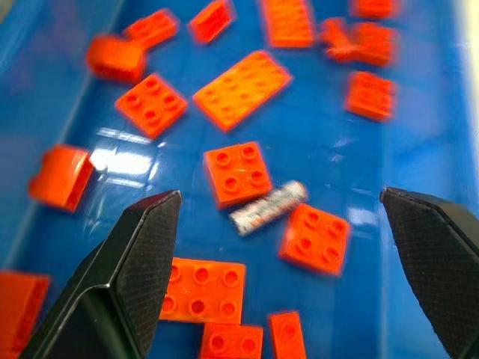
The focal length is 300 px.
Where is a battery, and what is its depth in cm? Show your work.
Position in the image: (285, 198)
Endpoints: (236, 225), (305, 187)
Size in pixels = √((305 - 236)² + (225 - 187)²) = 79 px
Actual size ≈ 4.5 cm
Depth = focal length · actual size / size in pixels = 300 · 4.5 / 79 = 17.1 cm
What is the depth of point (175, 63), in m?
0.202
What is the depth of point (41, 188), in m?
0.148
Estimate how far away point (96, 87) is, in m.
0.184
